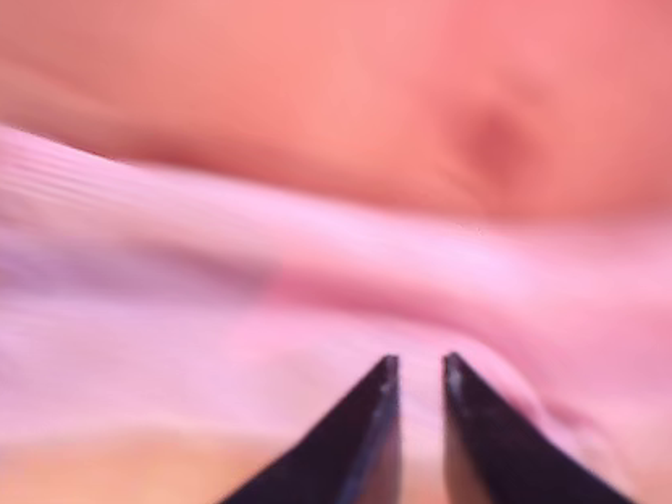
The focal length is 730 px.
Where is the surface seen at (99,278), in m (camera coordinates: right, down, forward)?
(-0.057, 0.006, 0.184)

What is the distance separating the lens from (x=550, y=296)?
7.61 inches

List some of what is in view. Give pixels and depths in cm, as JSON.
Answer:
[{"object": "pink sock", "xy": [193, 291], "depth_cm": 18.6}]

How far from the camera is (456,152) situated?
0.595 ft

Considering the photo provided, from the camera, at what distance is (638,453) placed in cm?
20.8

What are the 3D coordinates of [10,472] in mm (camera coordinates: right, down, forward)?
(-82, 55, 196)

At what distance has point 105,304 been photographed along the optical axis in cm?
18.6

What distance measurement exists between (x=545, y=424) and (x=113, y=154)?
13.4 cm

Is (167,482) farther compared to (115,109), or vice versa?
(167,482)

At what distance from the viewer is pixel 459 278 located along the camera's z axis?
19.0 centimetres

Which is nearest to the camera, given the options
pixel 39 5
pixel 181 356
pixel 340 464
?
pixel 340 464

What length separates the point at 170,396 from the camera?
0.634 ft

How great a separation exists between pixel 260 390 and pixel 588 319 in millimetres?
90

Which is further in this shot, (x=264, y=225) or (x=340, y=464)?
(x=264, y=225)

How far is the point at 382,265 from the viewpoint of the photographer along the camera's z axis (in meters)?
0.19

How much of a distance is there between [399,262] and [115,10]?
89 millimetres

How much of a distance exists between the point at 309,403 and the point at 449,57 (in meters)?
0.10

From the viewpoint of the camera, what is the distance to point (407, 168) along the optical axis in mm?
182
